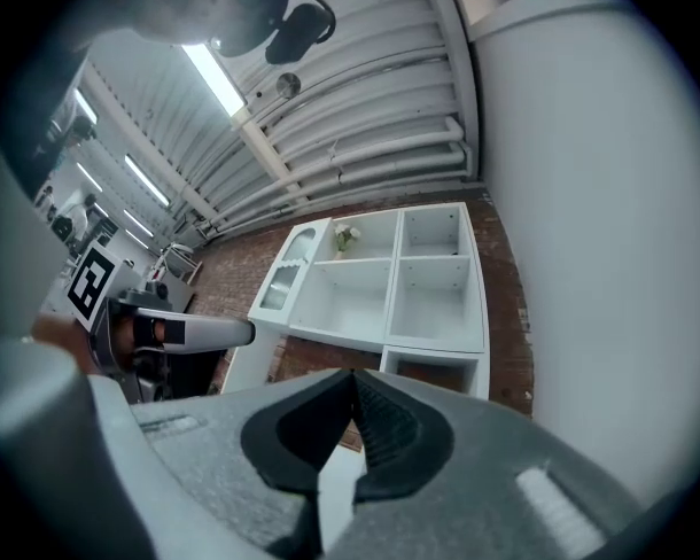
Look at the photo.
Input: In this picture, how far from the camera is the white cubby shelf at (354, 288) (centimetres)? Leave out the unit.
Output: 100.9
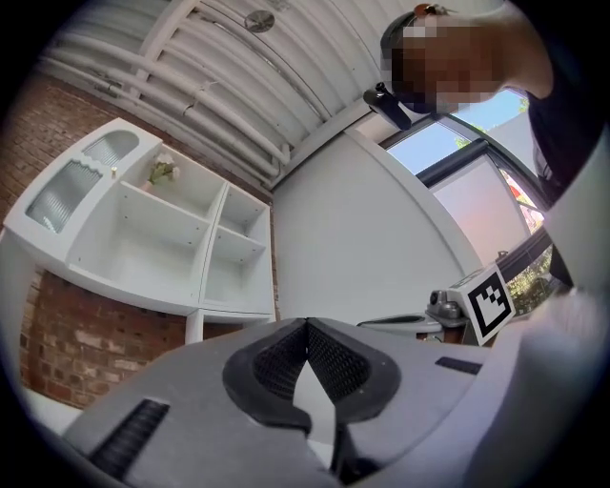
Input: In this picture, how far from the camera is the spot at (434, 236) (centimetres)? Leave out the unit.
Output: 57.7
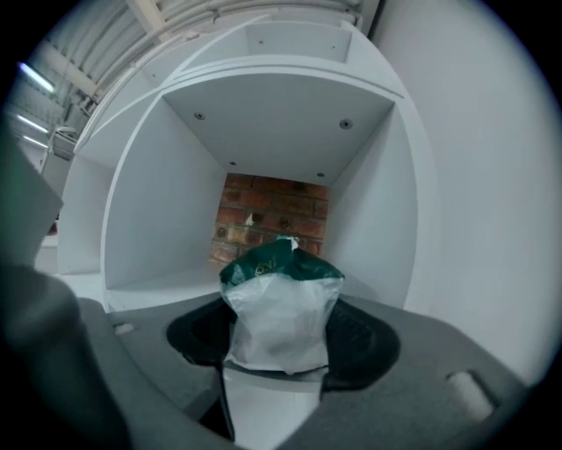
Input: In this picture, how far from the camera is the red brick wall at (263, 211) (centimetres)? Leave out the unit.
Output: 40.4
